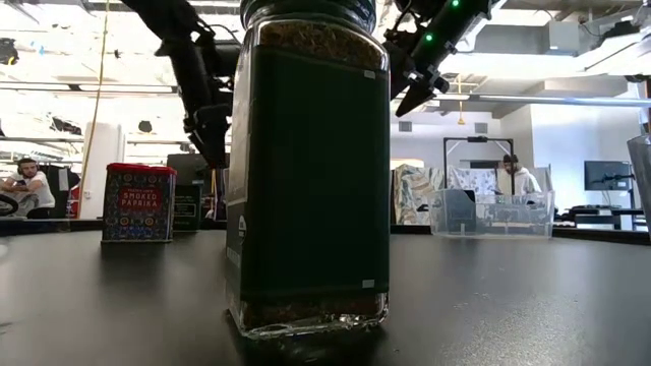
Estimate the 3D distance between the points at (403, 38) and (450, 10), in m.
0.079
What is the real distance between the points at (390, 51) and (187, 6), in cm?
33.4
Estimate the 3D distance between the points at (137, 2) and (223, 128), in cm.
22.8
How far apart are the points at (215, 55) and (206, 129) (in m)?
0.152
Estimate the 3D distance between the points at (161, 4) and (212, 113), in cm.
19.3
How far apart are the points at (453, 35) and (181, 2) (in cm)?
43.4
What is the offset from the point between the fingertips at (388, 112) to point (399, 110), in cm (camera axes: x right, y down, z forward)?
2.6, -0.9, 2.4
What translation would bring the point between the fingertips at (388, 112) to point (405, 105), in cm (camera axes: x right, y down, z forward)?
3.6, -1.7, 1.7
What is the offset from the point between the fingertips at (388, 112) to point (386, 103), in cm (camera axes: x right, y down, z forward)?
-1.1, -0.7, -4.2
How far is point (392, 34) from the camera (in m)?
0.555
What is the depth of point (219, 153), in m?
0.559
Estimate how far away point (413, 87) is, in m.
0.618
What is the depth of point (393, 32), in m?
0.554
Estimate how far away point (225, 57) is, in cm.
58.2
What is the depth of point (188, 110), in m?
0.560
